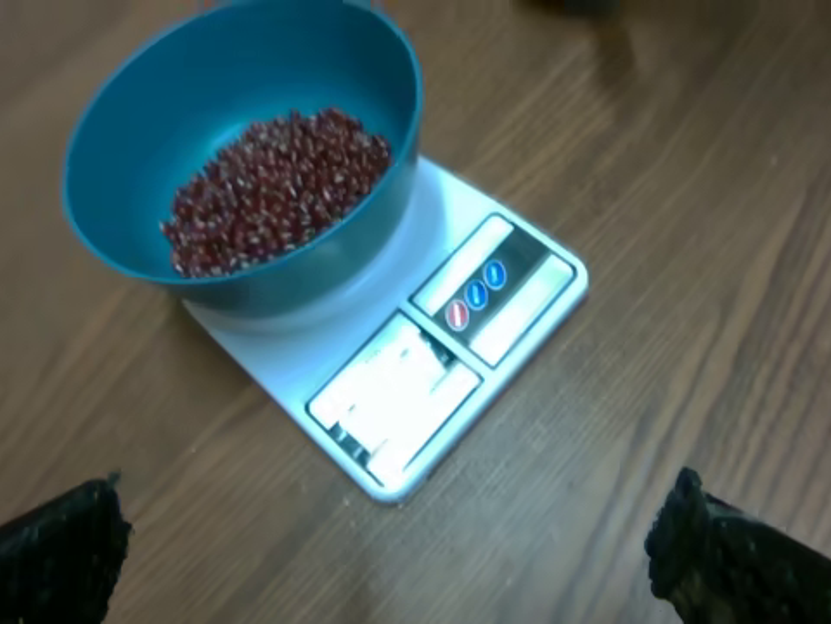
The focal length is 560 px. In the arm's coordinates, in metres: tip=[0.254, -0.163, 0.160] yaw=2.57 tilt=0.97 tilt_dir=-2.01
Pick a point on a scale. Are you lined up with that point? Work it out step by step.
Scale: at (385, 364)
Where the gripper would land if lowered straight down: (474, 576)
Gap right in the image ≈ -0.036 m
Gap up in the image ≈ 0.091 m
Image right, in the arm's axes = (cos(yaw), sin(yaw)) = (cos(2.57), sin(2.57)) = (-0.841, 0.541)
Image up, in the arm's axes = (-sin(yaw), cos(yaw)) = (-0.541, -0.841)
Move = gap right × image right + gap up × image up = -0.036 × (-0.841, 0.541) + 0.091 × (-0.541, -0.841) = (-0.019, -0.096) m
Goal = tip + move = (0.254, -0.163) + (-0.019, -0.096) = (0.235, -0.259) m
Distance to move = √((-0.019)² + (-0.096)²) = 0.098 m
Lined up (within 0.02 m)? 0.098 ≥ 0.02, so no
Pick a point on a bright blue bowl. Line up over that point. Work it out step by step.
Bright blue bowl: at (265, 58)
Where the gripper would land if lowered straight down: (474, 576)
Gap right in the image ≈ -0.092 m
Gap up in the image ≈ 0.251 m
Image right, in the arm's axes = (cos(yaw), sin(yaw)) = (cos(2.57), sin(2.57)) = (-0.841, 0.541)
Image up, in the arm's axes = (-sin(yaw), cos(yaw)) = (-0.541, -0.841)
Move = gap right × image right + gap up × image up = -0.092 × (-0.841, 0.541) + 0.251 × (-0.541, -0.841) = (-0.058, -0.261) m
Goal = tip + move = (0.254, -0.163) + (-0.058, -0.261) = (0.196, -0.424) m
Distance to move = √((-0.058)² + (-0.261)²) = 0.267 m
Already lined up (within 0.02 m)? 0.267 ≥ 0.02, so no
